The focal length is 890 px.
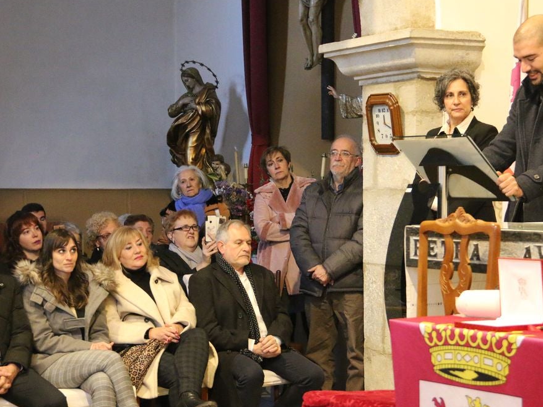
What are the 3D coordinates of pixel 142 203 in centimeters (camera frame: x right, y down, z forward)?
(-143, 0, 983)

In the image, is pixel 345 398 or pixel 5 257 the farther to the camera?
pixel 5 257

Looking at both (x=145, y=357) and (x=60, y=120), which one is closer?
(x=145, y=357)

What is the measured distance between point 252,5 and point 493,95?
13.9ft

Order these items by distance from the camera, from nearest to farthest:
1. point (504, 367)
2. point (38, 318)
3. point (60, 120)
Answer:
point (504, 367), point (38, 318), point (60, 120)

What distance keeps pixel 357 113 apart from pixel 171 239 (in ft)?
7.27

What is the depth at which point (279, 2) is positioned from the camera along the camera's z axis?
330 inches

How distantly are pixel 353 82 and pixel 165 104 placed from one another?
3.28 m

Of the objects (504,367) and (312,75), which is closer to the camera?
(504,367)

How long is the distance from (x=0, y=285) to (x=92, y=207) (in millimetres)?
5474

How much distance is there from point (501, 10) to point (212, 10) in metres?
5.17

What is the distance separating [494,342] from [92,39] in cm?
807

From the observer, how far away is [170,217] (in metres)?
5.45

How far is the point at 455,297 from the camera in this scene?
2.78 meters

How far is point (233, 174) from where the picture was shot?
896cm

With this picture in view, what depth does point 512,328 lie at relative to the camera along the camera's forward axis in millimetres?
2210

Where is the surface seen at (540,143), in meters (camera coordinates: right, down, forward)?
(0.99, -0.22, 3.26)

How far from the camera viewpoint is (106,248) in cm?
452

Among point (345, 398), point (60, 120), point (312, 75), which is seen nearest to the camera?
point (345, 398)

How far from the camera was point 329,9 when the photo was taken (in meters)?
7.46

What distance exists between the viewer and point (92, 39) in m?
9.56

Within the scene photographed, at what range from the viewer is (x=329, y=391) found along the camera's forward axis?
9.06ft

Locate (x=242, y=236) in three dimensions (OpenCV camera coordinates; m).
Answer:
(-0.15, 0.17, 4.49)
